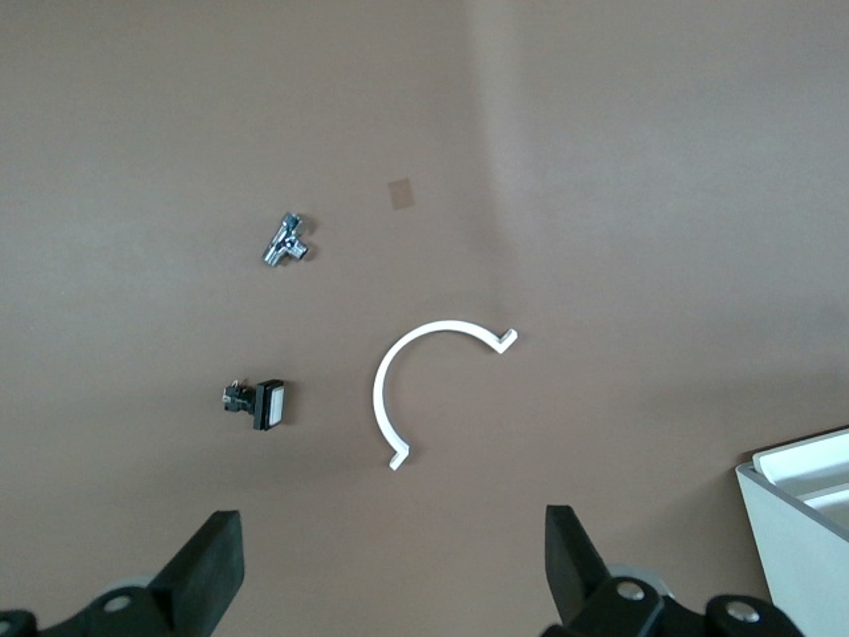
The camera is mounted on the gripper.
- How far away from the fingertips is the black-and-white switch at (261,402)?
A) 22.8 centimetres B) 41.8 centimetres
- B) 41.8 centimetres
